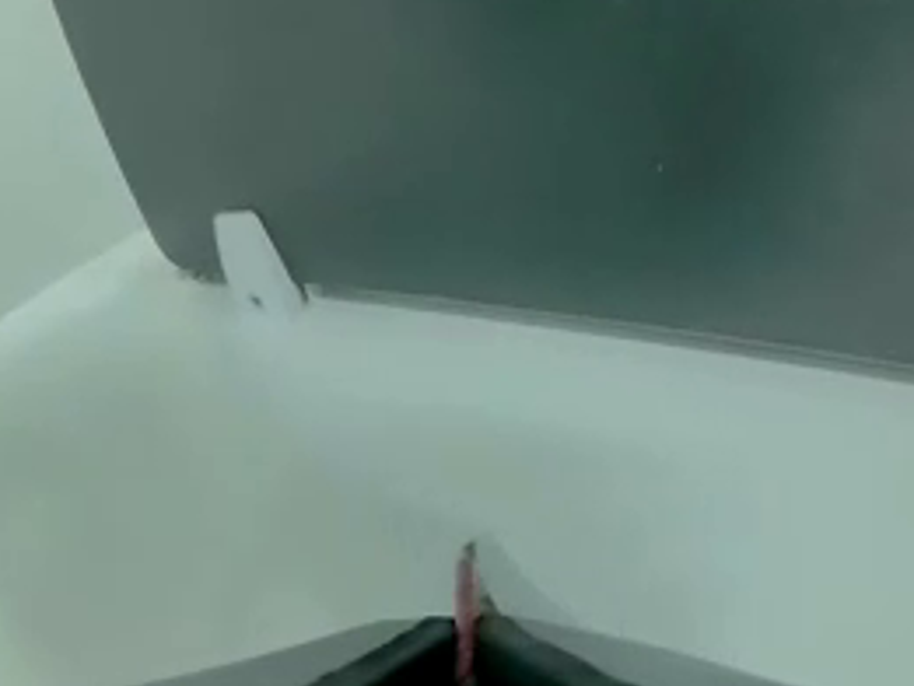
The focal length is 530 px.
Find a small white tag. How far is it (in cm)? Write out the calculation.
Position in the image: (260, 260)
Edge pixels: (221, 215), (278, 312)
Apparent size = √((278 - 221)² + (312 - 215)²) = 113 px
True size ≈ 5.9 cm
Depth = focal length × true size / apparent size = 530 × 5.9 / 113 = 27.7 cm
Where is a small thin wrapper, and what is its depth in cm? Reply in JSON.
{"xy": [467, 596], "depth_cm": 13.6}
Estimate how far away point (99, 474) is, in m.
0.196
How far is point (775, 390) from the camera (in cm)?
17.5
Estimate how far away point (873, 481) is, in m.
0.138
